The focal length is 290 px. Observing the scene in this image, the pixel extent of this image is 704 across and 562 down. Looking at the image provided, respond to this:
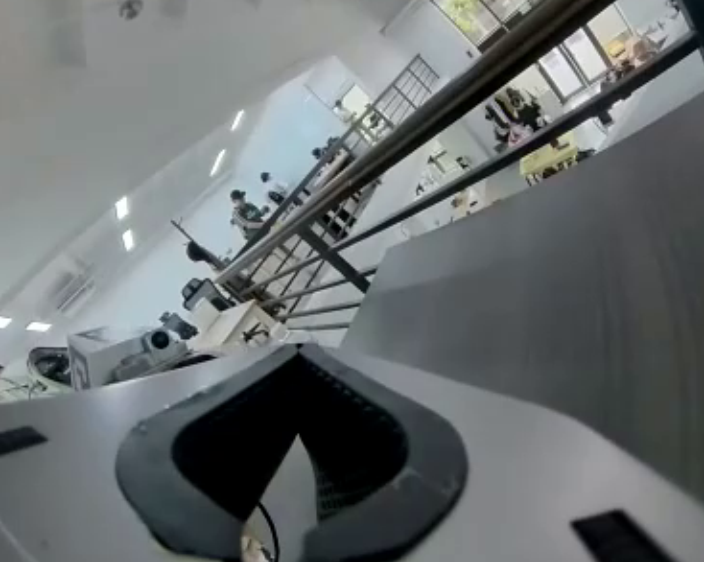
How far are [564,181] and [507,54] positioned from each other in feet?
0.858

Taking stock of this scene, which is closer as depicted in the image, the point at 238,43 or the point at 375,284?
the point at 375,284

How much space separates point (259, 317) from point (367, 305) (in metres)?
1.271

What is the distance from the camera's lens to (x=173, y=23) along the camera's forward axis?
1.858 metres

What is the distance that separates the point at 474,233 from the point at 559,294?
0.871 ft

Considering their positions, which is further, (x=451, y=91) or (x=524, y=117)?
(x=524, y=117)

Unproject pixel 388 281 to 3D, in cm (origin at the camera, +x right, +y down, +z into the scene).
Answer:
(9.4, 0.1, 76.6)

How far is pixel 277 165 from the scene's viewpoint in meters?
4.476

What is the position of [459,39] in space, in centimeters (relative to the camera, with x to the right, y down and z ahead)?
(235.3, -458.4, 442.0)

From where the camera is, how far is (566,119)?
494 mm

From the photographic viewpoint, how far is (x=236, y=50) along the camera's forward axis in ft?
8.789

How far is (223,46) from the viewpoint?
8.169 ft

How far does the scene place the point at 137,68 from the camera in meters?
1.801

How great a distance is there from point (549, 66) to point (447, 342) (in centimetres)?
656.4

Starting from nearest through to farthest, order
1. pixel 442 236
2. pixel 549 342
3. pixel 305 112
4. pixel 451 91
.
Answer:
pixel 549 342 < pixel 451 91 < pixel 442 236 < pixel 305 112

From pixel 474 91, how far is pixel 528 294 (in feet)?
1.342

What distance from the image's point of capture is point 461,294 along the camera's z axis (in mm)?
539

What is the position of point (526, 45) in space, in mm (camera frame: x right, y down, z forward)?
(345, -405, 393)

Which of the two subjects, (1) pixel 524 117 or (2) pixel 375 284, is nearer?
(2) pixel 375 284

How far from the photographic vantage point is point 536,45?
38.7 centimetres

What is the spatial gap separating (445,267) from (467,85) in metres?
0.384

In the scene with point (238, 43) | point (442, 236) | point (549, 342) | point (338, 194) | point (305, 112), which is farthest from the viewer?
point (305, 112)

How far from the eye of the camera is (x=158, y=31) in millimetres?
1776
